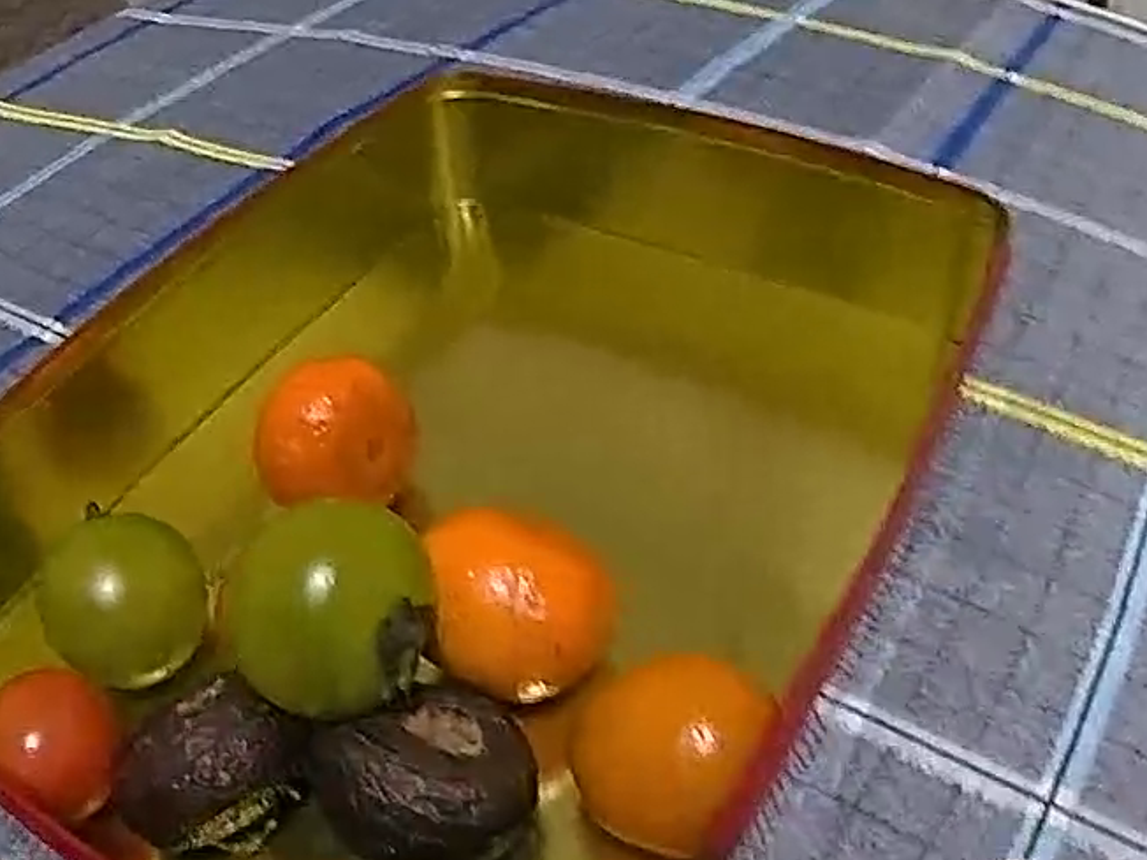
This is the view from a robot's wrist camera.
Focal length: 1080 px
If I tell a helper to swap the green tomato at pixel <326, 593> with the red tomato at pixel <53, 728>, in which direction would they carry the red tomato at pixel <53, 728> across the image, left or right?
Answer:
right
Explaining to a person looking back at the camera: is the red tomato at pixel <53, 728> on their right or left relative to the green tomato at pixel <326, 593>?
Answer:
right
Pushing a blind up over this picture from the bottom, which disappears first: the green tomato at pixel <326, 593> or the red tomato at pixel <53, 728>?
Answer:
the red tomato
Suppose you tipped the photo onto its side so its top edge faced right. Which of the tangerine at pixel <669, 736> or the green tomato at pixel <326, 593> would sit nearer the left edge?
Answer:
the tangerine
